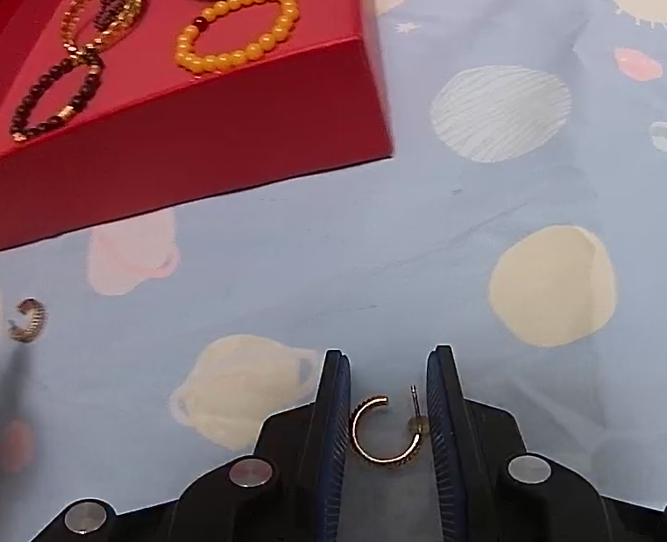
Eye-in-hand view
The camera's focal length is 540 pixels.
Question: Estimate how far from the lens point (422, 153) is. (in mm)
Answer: 172 mm

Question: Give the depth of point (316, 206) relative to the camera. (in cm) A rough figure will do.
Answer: 17 cm

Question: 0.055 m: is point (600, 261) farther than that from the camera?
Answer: yes

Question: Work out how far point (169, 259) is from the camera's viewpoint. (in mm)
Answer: 182 mm

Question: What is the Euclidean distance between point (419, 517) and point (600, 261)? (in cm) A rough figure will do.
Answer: 8 cm

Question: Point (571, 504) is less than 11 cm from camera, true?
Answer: yes

